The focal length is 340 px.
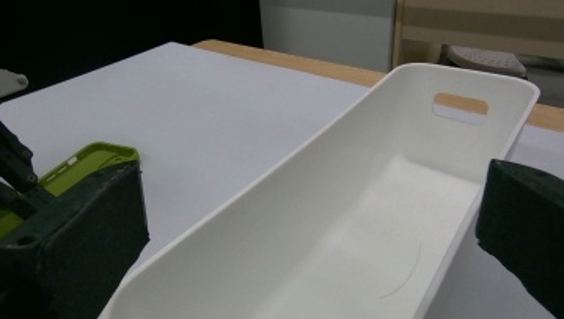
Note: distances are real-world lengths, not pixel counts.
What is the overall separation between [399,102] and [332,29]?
4.702 feet

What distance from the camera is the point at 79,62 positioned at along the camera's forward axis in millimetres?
1015

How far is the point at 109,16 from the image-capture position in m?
1.037

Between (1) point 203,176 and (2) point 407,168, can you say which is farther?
(1) point 203,176

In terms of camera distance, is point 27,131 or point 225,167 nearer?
point 225,167

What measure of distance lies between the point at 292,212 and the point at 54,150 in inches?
13.62

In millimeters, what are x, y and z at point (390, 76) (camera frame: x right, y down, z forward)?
(84, -65, 262)

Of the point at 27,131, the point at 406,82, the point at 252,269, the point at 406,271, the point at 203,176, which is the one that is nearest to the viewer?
the point at 252,269

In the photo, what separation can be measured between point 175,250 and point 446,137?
0.789 feet

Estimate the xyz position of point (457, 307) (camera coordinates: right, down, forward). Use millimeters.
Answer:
(108, 90, 211)

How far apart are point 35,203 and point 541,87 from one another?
1.989 metres

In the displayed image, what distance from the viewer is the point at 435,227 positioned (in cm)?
25.9

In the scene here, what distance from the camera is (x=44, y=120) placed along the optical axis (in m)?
0.482

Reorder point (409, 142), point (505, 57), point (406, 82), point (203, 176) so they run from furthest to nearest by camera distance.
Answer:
point (505, 57), point (203, 176), point (409, 142), point (406, 82)

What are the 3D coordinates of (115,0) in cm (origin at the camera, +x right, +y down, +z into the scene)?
(-51.9, -49.5, 103.8)

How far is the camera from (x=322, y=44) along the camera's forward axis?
5.492ft

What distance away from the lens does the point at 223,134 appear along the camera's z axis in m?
0.401

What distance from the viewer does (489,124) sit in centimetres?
26.3

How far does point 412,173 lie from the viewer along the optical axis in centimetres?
30.9

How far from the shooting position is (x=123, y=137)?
16.46 inches

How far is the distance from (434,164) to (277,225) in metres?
0.175

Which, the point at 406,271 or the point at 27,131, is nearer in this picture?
the point at 406,271

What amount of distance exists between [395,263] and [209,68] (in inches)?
18.15
